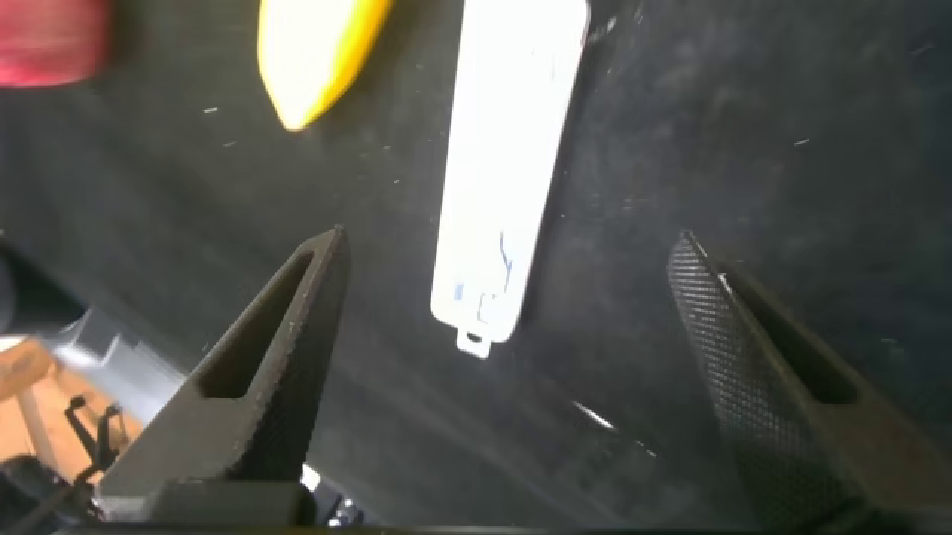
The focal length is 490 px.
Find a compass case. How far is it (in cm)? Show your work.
Pixel: (506, 164)
Edges: (446, 168), (551, 181)
Span in the image = √((551 − 446)² + (181 − 168)²) = 106 px
True span ≈ 3.9 cm
Distance = focal length × true span / span in the image = 490 × 3.9 / 106 = 18.0 cm
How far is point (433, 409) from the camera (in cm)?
24.8
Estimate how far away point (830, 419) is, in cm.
7.5
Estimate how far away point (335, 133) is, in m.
0.200
